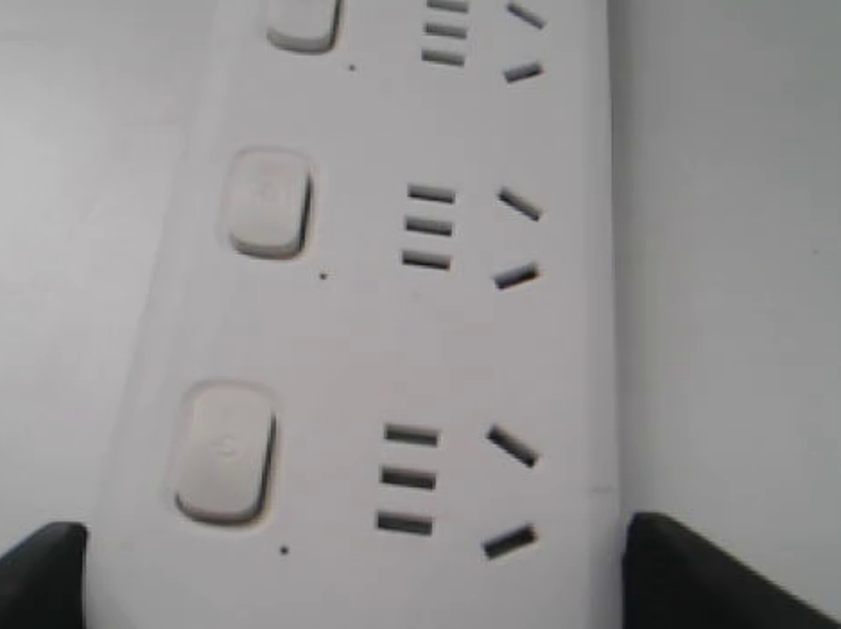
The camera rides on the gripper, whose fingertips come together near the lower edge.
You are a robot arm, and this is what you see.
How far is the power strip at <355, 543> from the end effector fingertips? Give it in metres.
About 0.014 m.
